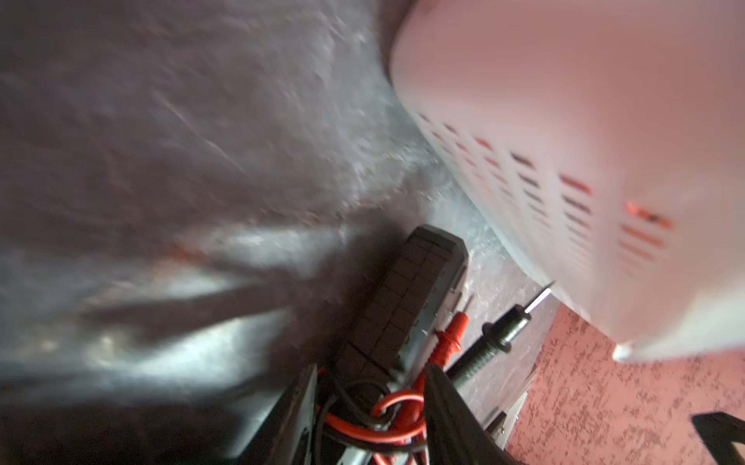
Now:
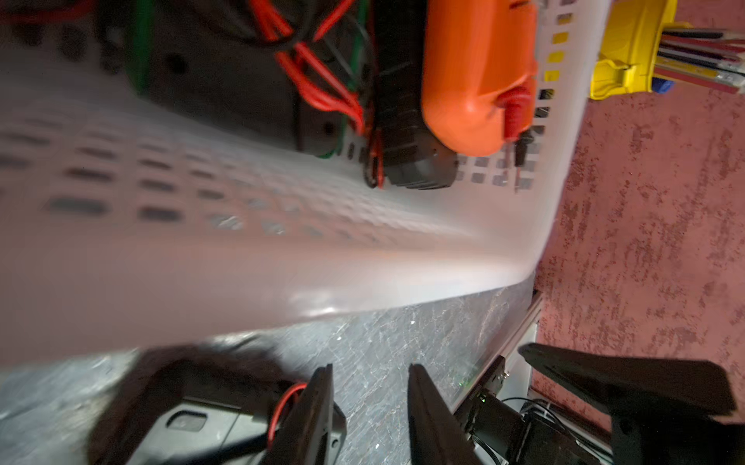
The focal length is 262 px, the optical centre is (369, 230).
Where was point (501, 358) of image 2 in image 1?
[503, 414]
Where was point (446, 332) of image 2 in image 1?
[490, 378]
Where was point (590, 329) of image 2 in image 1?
[572, 411]
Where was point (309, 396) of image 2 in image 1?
on the gripper
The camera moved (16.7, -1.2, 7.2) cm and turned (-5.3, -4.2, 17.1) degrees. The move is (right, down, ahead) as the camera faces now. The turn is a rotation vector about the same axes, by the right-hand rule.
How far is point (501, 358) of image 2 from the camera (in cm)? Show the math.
Same point in image 1: (503, 414)
Lens distortion: small, but non-square pixels can throw off triangulation
Depth by eye ≈ 47.4 cm
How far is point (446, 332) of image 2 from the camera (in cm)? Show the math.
Same point in image 1: (490, 378)
Lens distortion: small, but non-square pixels can throw off triangulation
Depth by eye ≈ 32.7 cm
